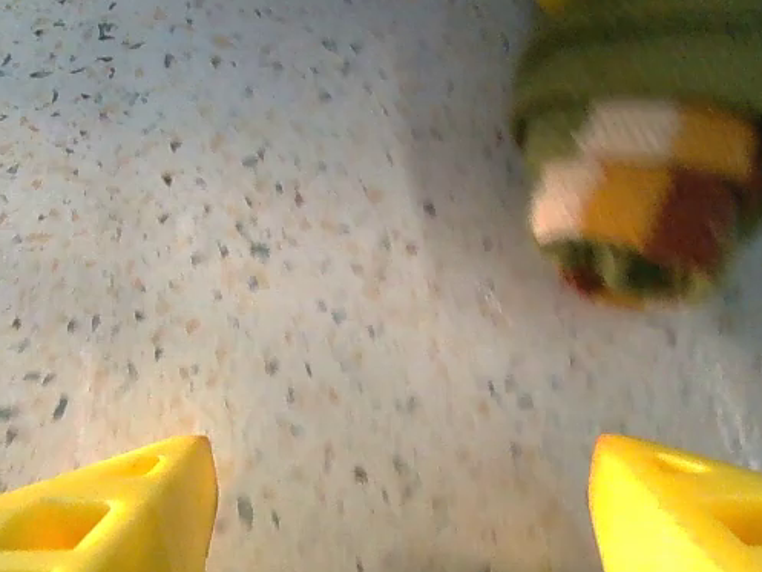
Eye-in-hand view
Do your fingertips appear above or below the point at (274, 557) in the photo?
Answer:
above
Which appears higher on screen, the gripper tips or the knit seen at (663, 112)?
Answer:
the knit seen at (663, 112)
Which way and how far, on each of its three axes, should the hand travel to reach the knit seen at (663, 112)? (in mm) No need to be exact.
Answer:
38 mm to the right, then 51 mm up, then 19 mm forward
